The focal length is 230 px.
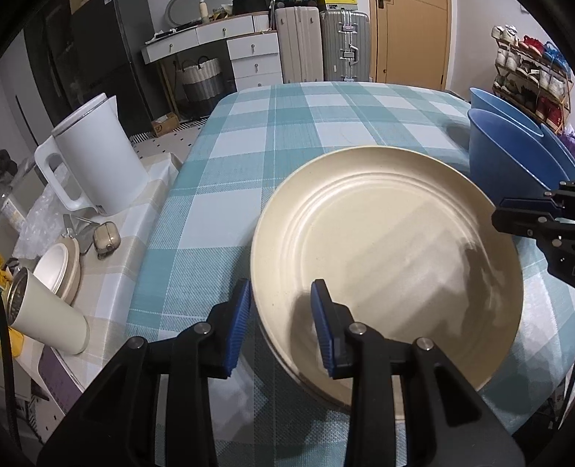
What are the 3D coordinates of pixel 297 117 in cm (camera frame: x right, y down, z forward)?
(2.0, -22.0, 38.8)

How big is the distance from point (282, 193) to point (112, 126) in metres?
0.46

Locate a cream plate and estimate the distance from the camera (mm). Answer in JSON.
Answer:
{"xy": [391, 253], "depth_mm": 172}

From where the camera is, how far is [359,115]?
1.244 feet

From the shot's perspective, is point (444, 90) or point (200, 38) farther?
point (444, 90)

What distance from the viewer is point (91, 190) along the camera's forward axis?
371 millimetres

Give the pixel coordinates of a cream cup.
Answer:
[46, 322]

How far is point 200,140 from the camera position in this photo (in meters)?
0.38

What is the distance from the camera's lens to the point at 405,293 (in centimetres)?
15.4

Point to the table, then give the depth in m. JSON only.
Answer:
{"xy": [287, 142], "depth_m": 0.332}

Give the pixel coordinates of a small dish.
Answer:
(58, 267)

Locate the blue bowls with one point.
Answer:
[502,152]

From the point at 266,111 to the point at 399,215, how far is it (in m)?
0.36

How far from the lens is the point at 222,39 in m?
1.23

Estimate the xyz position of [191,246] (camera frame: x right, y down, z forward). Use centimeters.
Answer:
(-10.4, 1.4, 23.0)

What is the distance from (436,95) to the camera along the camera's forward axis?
0.48m

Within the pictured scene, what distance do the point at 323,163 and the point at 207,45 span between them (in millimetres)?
2061

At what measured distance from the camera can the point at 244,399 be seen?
132 mm

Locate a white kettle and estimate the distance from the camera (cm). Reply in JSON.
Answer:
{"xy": [95, 160], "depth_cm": 34.1}

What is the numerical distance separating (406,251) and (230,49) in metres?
1.90

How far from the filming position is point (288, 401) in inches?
5.07

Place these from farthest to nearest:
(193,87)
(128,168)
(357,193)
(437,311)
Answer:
(193,87) → (128,168) → (357,193) → (437,311)

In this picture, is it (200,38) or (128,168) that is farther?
(200,38)
